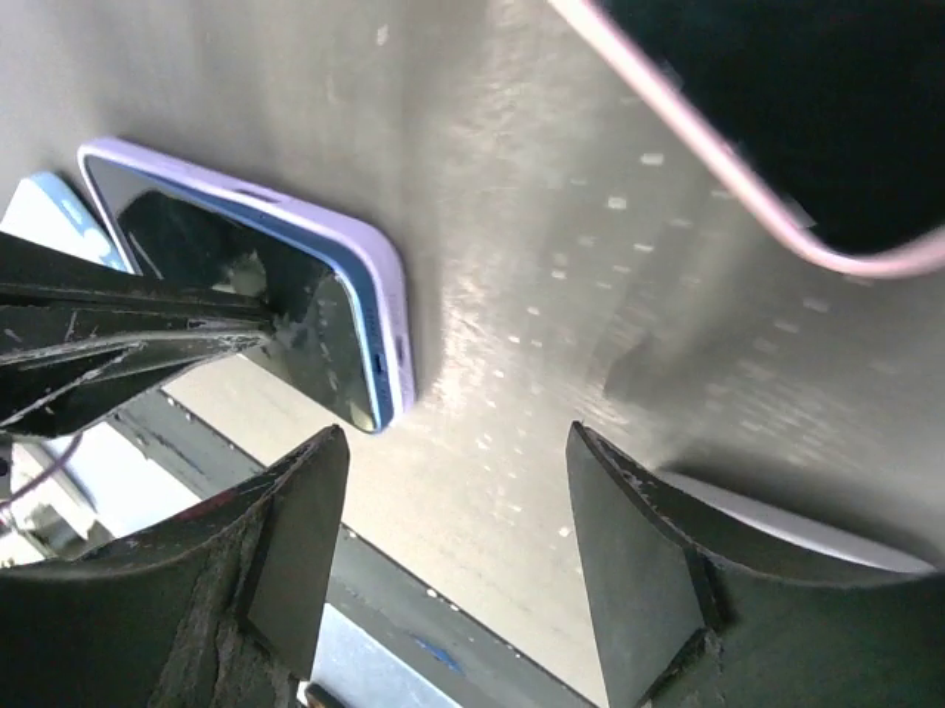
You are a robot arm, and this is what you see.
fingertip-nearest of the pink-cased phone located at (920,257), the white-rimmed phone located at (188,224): The pink-cased phone
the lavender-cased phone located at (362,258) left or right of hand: Left
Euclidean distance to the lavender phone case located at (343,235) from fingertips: 6.4 cm
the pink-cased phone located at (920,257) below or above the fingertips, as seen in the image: Above
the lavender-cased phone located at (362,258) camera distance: 15.9 cm
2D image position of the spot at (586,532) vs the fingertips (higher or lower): Lower
